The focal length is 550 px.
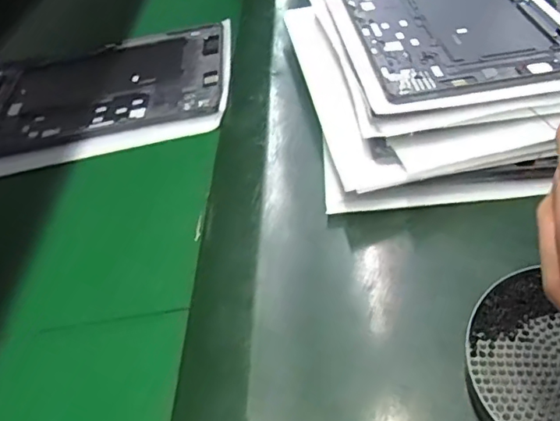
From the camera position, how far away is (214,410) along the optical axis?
12.62 inches

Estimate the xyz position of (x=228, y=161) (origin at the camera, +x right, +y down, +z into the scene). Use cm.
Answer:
(-4.0, -4.2, 47.5)

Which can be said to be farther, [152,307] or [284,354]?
[152,307]

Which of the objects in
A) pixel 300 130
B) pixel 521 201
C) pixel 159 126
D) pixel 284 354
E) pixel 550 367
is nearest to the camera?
pixel 550 367

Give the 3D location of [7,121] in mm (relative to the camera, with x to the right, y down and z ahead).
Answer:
(-254, -89, 577)

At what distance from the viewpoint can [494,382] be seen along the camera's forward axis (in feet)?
0.964

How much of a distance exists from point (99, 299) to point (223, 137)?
172mm

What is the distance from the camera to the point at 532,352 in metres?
0.299

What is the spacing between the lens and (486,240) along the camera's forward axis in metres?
0.361

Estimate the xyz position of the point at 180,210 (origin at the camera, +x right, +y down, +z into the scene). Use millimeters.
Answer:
(-73, -2, 449)

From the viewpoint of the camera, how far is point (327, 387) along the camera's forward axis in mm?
324

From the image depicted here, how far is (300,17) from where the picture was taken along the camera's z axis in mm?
546

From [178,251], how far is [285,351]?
12.4 cm

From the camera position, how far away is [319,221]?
1.287 feet

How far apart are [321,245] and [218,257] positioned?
0.241 ft

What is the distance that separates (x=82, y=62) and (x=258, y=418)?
471mm

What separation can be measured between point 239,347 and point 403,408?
0.100 metres

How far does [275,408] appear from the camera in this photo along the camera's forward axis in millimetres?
316

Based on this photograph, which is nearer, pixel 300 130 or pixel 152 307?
pixel 152 307

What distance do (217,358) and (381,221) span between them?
0.453ft

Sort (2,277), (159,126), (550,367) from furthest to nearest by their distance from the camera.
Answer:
(2,277) → (159,126) → (550,367)

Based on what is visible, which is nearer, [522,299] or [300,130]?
[522,299]

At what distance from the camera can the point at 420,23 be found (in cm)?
45.1
